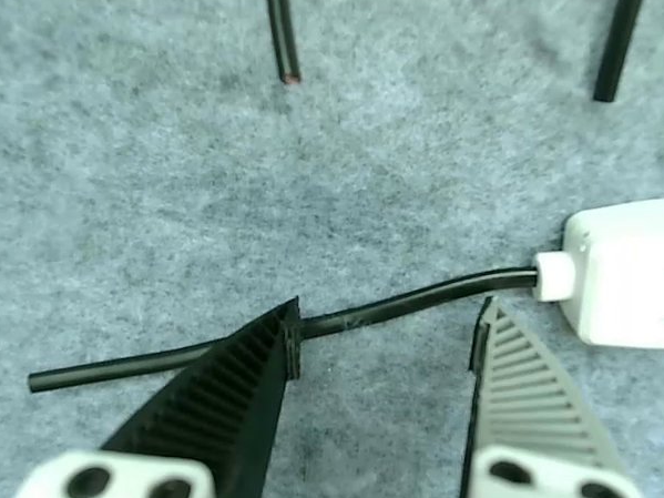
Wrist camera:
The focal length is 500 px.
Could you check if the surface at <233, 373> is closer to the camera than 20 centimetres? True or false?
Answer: true
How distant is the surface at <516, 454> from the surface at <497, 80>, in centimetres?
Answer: 7.9 centimetres
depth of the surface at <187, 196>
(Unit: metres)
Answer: 0.122 metres
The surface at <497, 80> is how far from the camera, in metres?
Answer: 0.114 metres
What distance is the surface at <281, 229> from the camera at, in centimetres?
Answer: 12.6 centimetres
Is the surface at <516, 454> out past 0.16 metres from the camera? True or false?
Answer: false
